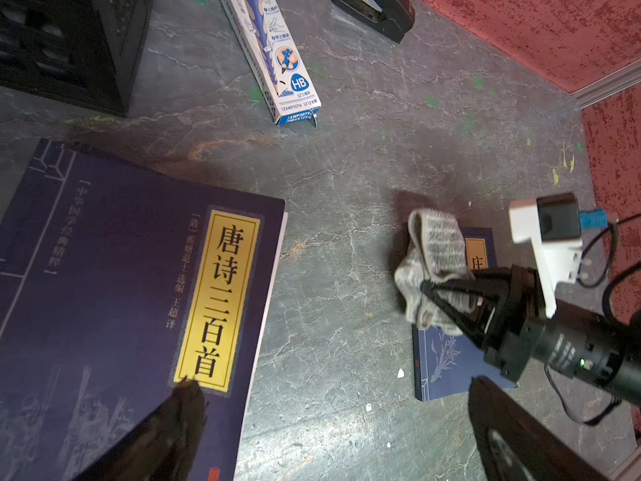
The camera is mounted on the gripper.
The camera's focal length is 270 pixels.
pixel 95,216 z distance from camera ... 6.1 inches
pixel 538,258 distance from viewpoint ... 8.4 inches
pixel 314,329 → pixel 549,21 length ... 24.7 inches
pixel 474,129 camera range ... 16.0 inches
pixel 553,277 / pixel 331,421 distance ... 8.9 inches
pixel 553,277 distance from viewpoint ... 8.5 inches
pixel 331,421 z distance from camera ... 9.7 inches
